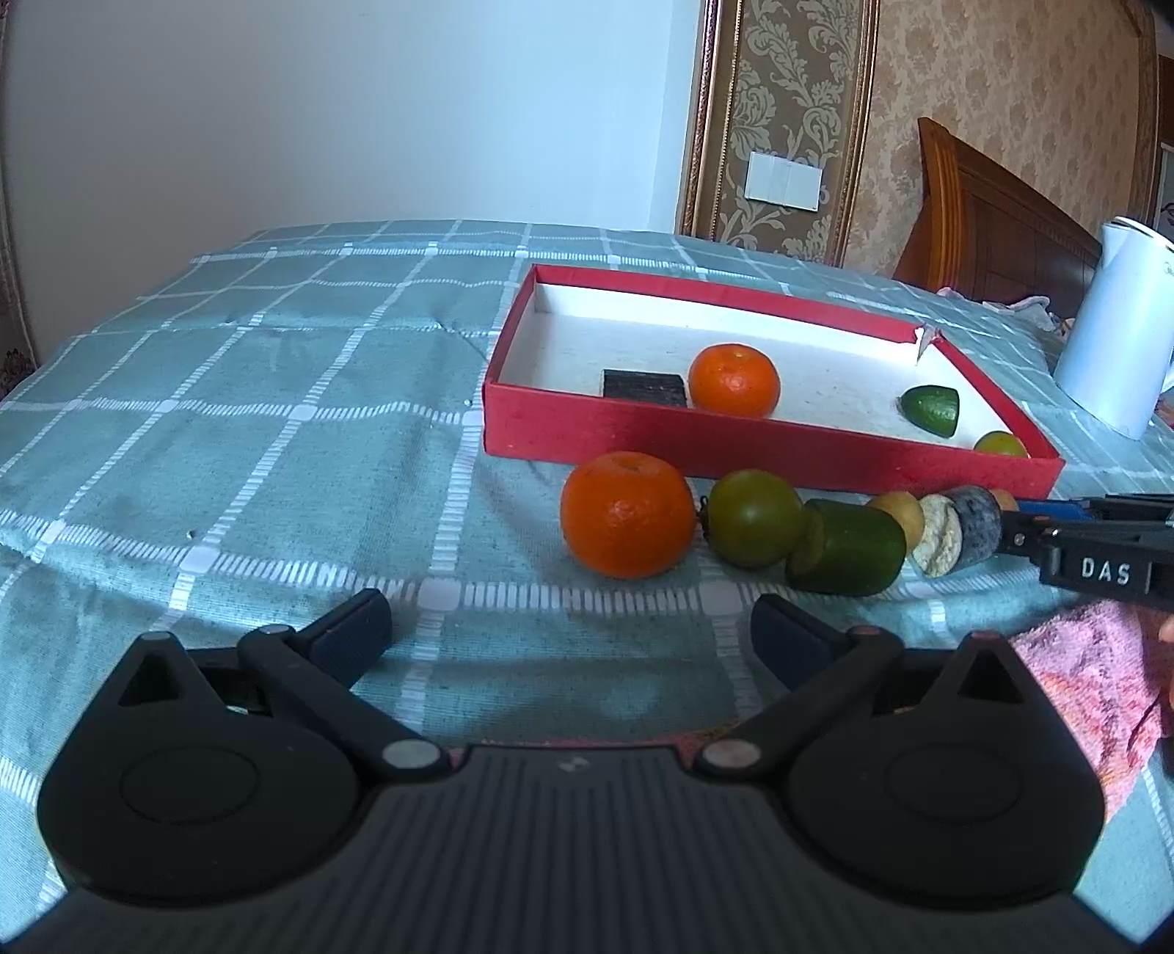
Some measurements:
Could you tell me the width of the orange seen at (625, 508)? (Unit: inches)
1.7 in.
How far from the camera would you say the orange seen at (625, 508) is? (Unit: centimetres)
16.1 cm.
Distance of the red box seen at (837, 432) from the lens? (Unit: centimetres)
20.6 cm.
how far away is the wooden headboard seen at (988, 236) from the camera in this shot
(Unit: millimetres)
1004 mm.
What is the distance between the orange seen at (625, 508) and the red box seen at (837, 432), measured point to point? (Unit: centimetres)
10.7 cm.
